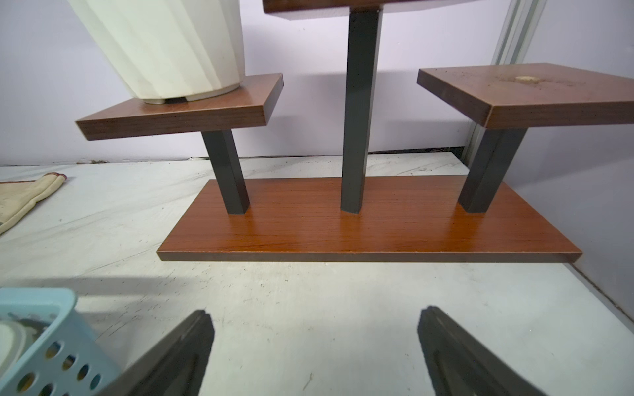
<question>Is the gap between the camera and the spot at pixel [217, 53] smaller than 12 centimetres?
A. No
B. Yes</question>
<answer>A</answer>
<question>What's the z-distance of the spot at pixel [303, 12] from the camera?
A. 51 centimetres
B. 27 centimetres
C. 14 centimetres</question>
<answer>C</answer>
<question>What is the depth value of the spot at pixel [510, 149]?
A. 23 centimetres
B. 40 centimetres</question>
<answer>A</answer>
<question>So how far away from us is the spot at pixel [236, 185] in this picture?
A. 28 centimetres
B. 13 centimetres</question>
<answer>A</answer>
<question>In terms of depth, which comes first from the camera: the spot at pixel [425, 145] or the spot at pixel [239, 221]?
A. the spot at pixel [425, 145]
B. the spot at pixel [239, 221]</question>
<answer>B</answer>
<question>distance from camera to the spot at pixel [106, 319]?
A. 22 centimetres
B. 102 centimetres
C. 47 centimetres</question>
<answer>A</answer>
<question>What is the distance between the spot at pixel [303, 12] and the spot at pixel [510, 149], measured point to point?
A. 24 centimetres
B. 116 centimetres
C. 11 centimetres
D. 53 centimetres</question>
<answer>A</answer>
